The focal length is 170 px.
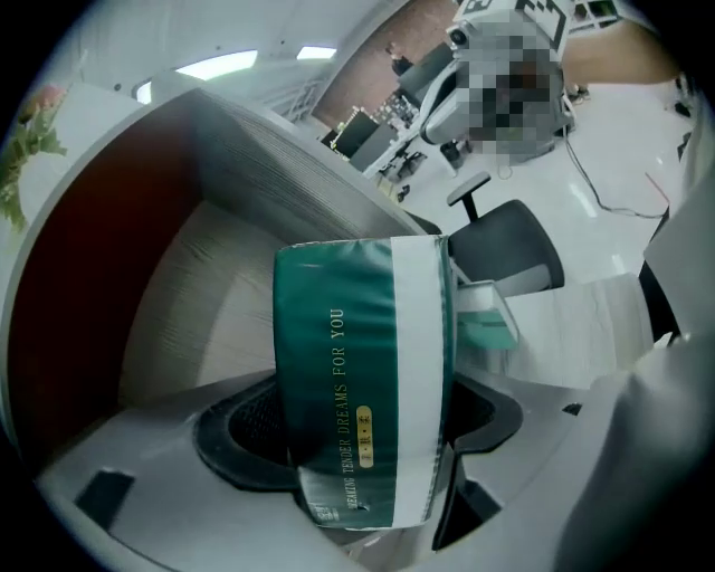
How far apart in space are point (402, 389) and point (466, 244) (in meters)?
0.923

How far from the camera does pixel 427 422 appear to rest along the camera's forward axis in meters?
0.071

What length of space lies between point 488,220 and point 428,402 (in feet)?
3.169

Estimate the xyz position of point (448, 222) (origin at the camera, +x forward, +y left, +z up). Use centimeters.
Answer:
(159.1, -92.2, 65.3)

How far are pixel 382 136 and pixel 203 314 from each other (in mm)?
2236

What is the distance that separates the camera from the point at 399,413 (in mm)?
72

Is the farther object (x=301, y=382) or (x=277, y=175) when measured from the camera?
(x=277, y=175)

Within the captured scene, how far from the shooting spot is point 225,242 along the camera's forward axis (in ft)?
0.496

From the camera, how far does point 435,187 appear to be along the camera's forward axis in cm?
198.6

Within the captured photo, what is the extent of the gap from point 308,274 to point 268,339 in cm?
13.0

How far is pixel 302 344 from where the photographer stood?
80mm

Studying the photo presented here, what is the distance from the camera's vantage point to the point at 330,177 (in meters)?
0.108

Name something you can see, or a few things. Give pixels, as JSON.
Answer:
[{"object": "shelf", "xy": [201, 291]}]

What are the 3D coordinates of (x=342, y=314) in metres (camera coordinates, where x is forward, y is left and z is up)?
(0.080, 0.009, -0.014)

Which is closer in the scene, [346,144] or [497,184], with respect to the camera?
[497,184]

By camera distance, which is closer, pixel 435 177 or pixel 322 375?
pixel 322 375

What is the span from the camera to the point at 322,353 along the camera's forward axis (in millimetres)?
79

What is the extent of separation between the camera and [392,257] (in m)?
0.078
